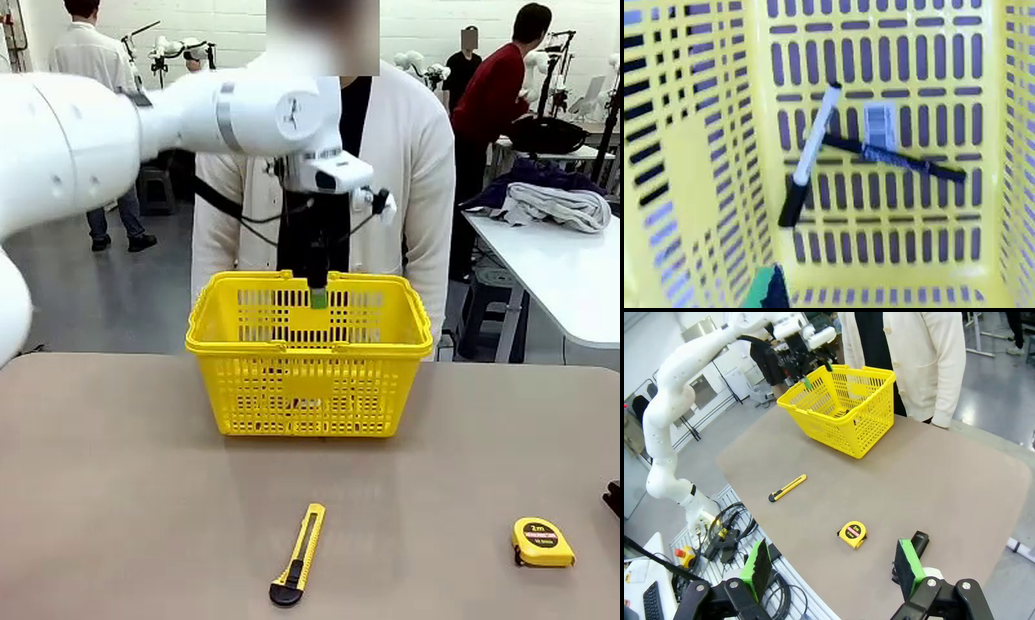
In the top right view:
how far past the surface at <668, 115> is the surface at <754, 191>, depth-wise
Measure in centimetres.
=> 10.7
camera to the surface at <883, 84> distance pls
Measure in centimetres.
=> 35.8
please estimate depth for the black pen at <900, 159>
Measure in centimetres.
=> 36.6
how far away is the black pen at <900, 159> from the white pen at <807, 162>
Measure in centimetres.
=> 7.1
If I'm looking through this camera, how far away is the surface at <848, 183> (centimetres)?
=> 39.1
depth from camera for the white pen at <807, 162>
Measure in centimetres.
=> 36.9
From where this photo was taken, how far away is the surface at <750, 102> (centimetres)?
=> 36.6
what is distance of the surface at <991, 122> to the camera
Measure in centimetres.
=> 35.6
